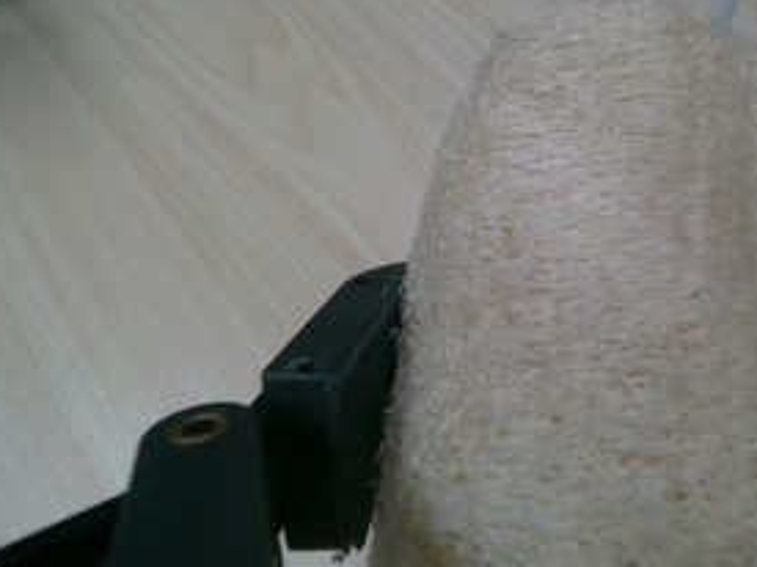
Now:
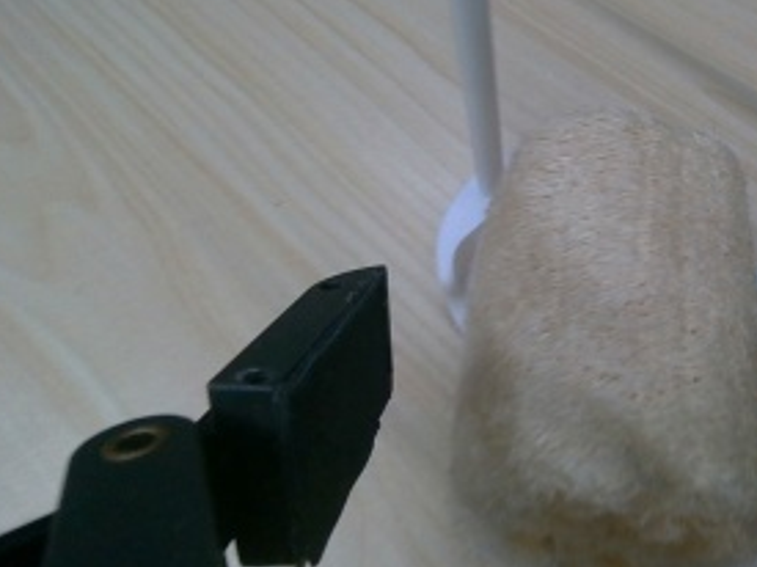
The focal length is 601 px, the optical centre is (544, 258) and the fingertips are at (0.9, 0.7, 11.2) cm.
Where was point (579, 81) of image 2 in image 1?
[755, 20]
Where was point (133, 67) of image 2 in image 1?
out of view
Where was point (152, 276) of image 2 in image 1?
[395, 153]
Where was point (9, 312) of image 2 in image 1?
[282, 173]
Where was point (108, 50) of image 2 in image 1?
out of view
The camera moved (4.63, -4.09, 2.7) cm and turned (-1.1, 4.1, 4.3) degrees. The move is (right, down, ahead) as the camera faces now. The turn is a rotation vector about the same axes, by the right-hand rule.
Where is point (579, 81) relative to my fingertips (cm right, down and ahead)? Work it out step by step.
Same point in image 1: (755, 20)
Lens distortion: small
With the camera's turn undone = (755, 20) rotated by (1.1, -4.1, -4.3) degrees = (691, -2)
Parallax in x = 691 - 579 = 112 px
Pixels from centre = 691 - 544 = 147 px
Depth = (focal length * move right - pixels from centre * move ahead) / parallax = (601 * 4.63 - 147 * 2.7) / 112 = (2782.63 - 396.9) / 112 = 2385.73 / 112 = 21.3 cm
Right of the camera = (x - centre x) * depth / focal length = (579 - 544) * 21.3 / 601 = 1.2 cm
Down from the camera = (y - centre y) * depth / focal length = (81 - 258) * 21.3 / 601 = -6.3 cm
From the fingertips = (right, down, depth) - fingertips = (1.2, -6.3, 21.3) - (0.9, 0.7, 11.2) = (0.3, -7.0, 10.1) cm
Between the fingers? no
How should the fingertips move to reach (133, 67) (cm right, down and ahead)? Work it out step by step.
Same point in image 1: out of view, so can't triangulate
Depth: about 21.0 cm
Right of the camera: about -14.5 cm
Down from the camera: about -6.8 cm
From the fingertips = (right, down, depth) - fingertips = (-14.5, -6.8, 21.0) - (0.9, 0.7, 11.2) = (-15.4, -7.5, 9.8) cm
Between the fingers? no
